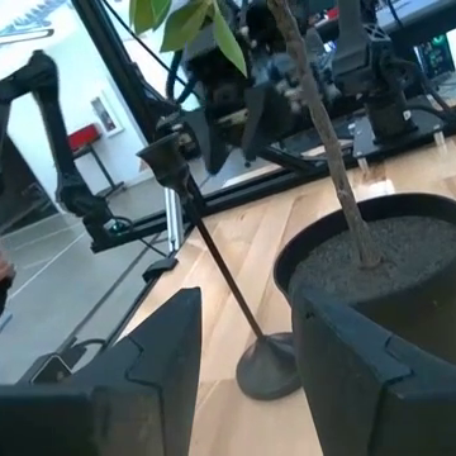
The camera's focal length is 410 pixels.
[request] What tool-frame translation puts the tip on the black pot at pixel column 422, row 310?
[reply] 9.7 cm right / 5.6 cm down / 8.5 cm forward
